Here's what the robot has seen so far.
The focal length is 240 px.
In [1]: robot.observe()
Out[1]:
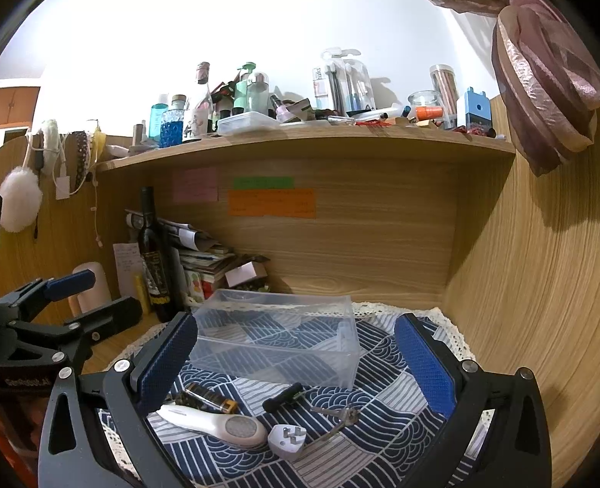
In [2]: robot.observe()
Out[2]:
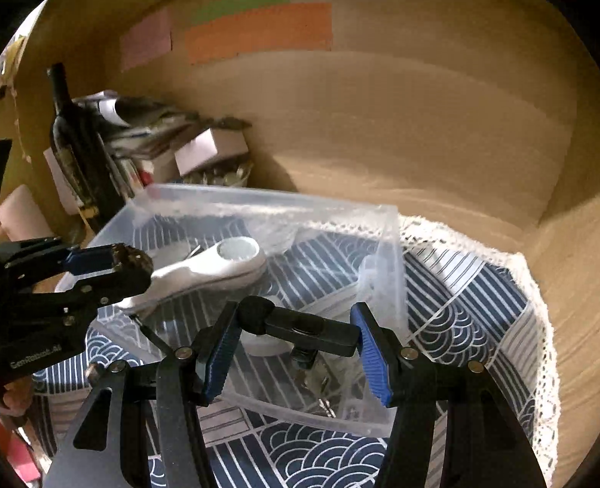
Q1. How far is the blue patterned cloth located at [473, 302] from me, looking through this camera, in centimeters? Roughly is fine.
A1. Looks like 19 cm.

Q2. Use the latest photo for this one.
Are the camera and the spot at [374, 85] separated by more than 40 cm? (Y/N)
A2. N

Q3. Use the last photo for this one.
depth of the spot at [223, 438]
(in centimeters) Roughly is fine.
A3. Its depth is about 12 cm.

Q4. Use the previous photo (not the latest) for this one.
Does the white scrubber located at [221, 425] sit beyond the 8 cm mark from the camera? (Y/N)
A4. Y

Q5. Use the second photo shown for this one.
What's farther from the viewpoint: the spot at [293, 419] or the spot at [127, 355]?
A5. The more distant is the spot at [127, 355].

